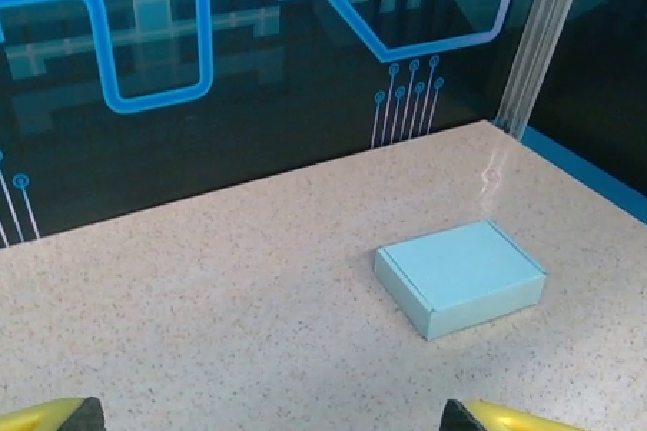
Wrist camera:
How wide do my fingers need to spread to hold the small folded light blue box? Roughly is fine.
11 cm or so.

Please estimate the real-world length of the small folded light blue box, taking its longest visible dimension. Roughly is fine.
My estimate is 16 cm.

